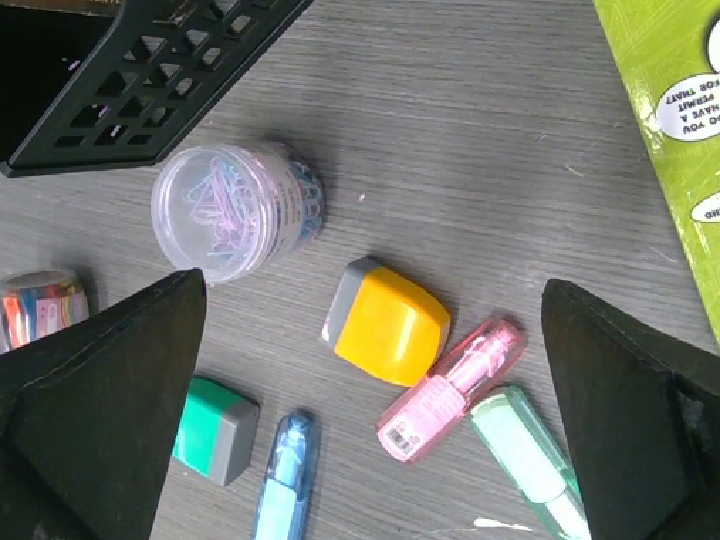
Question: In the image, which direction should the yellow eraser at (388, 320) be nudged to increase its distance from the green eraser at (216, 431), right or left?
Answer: right

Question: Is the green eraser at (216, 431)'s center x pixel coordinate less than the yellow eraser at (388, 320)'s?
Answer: yes

